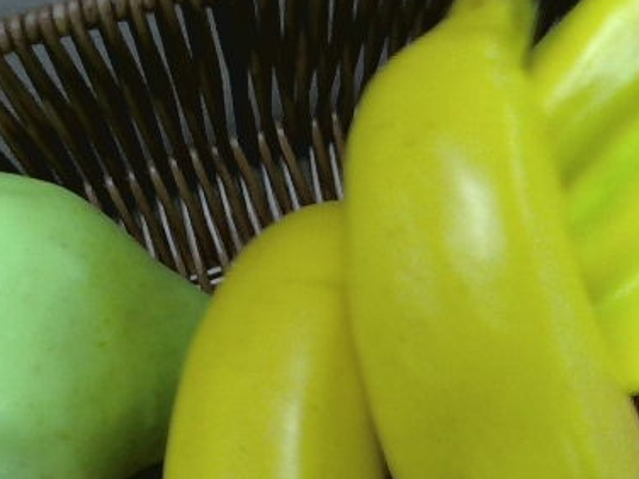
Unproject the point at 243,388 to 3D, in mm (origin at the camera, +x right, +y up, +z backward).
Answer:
(-12, -24, -123)

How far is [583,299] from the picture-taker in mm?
129

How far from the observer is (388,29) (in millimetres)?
192

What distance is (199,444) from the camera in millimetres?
123

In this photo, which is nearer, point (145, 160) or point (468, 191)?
point (468, 191)

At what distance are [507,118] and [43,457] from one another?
0.10 metres

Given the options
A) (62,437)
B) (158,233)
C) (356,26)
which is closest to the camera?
(62,437)

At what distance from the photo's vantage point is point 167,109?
0.657 ft

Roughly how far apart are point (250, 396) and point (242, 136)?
0.10 meters

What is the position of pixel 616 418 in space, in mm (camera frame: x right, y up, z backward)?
(45, -27, -123)

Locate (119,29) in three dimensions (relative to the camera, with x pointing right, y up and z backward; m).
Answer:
(-0.048, 0.050, -0.185)

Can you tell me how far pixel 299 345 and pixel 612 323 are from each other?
5.4 cm

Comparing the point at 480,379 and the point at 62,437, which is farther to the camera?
the point at 62,437

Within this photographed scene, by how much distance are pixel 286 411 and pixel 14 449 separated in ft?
0.19

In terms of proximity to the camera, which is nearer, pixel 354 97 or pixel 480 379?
pixel 480 379

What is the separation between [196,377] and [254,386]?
0.51 inches

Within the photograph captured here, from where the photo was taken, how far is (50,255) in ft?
0.48

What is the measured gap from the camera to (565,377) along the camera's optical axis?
12.0 cm

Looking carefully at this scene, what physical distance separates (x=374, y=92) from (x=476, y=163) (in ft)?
0.09

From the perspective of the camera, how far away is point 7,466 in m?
0.14

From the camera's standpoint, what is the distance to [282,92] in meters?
0.20

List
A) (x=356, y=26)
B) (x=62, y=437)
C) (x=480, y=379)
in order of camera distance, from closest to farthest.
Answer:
1. (x=480, y=379)
2. (x=62, y=437)
3. (x=356, y=26)

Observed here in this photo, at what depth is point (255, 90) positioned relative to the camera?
20.0cm
